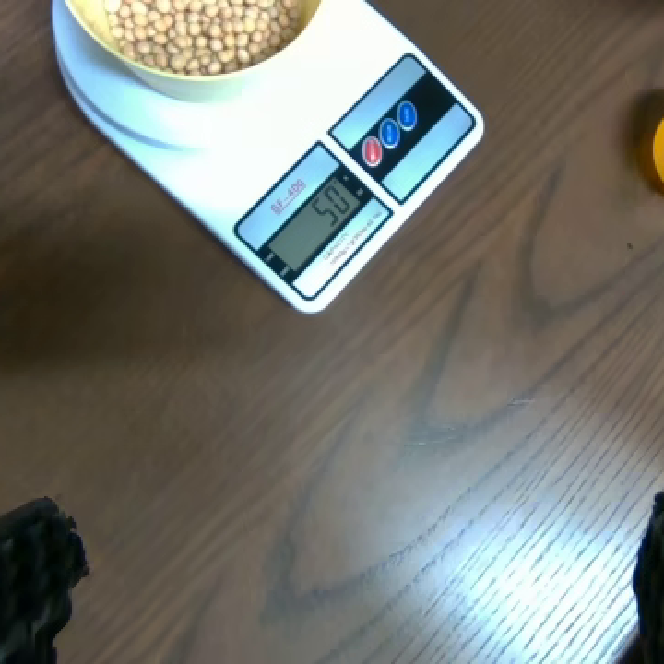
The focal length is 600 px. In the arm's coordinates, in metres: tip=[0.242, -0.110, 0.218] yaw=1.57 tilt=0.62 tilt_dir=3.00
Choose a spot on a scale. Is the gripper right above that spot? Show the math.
Scale: pixel (299, 165)
Going straight down, the gripper lands at: (319, 464)
Error right in the picture ≈ -0.015 m
Error up in the picture ≈ 0.155 m
Picture right, in the arm's axes = (cos(yaw), sin(yaw)) = (cos(1.57), sin(1.57)) = (0.001, 1.000)
Picture up, in the arm's axes = (-sin(yaw), cos(yaw)) = (-1.000, 0.001)
Move = error right · picture right + error up · picture up = -0.015 · (0.001, 1.000) + 0.155 · (-1.000, 0.001) = (-0.155, -0.015) m
New position = tip + move = (0.242, -0.110) + (-0.155, -0.015) = (0.087, -0.125) m
Length of the move = √((-0.155)² + (-0.015)²) = 0.156 m
Lined up (within 0.02 m)? 0.156 ≥ 0.02, so no
